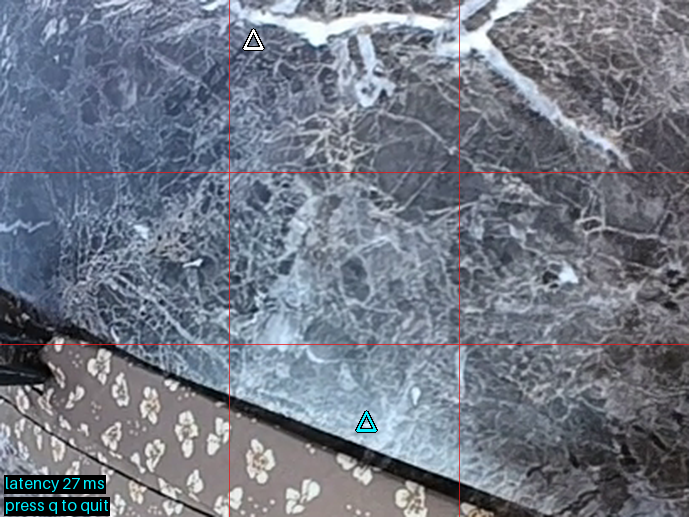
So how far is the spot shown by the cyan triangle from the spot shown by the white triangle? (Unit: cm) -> It's about 11.5 cm.
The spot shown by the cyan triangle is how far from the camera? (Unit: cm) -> About 13.8 cm from the camera.
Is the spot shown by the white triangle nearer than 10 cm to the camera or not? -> No
